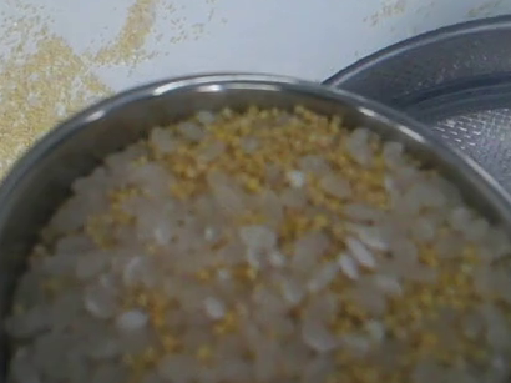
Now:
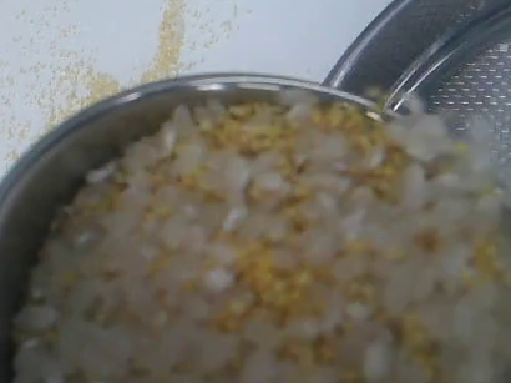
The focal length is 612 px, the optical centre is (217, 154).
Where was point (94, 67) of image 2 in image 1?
[49, 27]
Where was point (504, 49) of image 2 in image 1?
[451, 124]
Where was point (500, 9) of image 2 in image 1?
[457, 88]
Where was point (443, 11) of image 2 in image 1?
[409, 75]
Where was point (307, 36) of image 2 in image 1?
[273, 61]
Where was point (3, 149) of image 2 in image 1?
out of view
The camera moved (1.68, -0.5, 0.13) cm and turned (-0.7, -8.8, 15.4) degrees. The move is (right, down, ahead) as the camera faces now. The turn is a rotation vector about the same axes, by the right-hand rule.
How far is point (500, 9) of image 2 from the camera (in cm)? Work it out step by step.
Match in image 1: (457, 88)
Lens distortion: small
With the camera's turn undone = (457, 88) rotated by (0.7, 8.8, -15.4) degrees = (543, -4)
Parallax in x = 543 - 500 = 43 px
Pixels from centre = 543 - 217 = 326 px
Depth = (focal length × move right - pixels from centre × move ahead) / parallax = (612 × 1.68 - 326 × 0.13) / 43 = (1028.16 - 42.38) / 43 = 985.78 / 43 = 22.9 cm
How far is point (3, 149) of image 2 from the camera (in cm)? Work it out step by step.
Match in image 1: out of view, so can't triangulate
Estimated depth ≈ 43.9 cm
